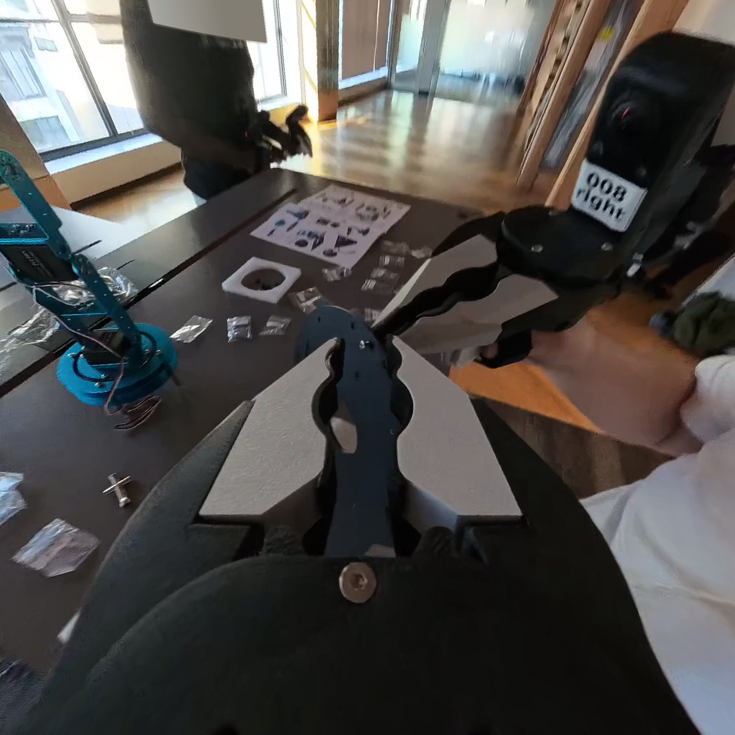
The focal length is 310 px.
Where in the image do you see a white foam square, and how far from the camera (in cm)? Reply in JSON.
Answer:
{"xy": [238, 280], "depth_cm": 62.5}

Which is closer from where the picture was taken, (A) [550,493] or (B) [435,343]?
(A) [550,493]

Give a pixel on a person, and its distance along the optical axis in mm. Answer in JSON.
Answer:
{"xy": [199, 99], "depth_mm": 651}

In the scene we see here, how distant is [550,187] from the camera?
4.578 metres

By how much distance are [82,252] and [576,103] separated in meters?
6.517

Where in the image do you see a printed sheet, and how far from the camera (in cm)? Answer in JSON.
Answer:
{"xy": [330, 226], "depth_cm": 81.4}

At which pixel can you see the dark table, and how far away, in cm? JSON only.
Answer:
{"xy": [222, 381], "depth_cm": 47.2}

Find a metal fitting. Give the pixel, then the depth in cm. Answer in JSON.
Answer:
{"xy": [117, 483], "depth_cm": 35.6}

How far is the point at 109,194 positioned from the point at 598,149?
435.9 cm

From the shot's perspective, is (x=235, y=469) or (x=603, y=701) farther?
(x=235, y=469)

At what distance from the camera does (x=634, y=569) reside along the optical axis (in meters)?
0.219

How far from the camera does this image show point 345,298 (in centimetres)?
63.3

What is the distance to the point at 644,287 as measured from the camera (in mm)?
2777

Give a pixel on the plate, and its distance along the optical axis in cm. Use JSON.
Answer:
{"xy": [366, 421], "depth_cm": 17.6}

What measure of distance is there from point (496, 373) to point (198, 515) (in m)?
2.087

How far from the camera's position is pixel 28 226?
10.90 inches

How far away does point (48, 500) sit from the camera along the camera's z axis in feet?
1.132

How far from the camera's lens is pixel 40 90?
265.8 cm

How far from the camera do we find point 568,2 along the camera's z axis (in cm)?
468.0

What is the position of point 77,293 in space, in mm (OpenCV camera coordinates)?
(-305, -78, 324)

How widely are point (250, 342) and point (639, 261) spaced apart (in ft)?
10.049

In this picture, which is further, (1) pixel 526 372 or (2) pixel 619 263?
(1) pixel 526 372

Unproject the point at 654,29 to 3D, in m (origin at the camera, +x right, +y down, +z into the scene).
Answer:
(1.617, -1.909, 1.740)
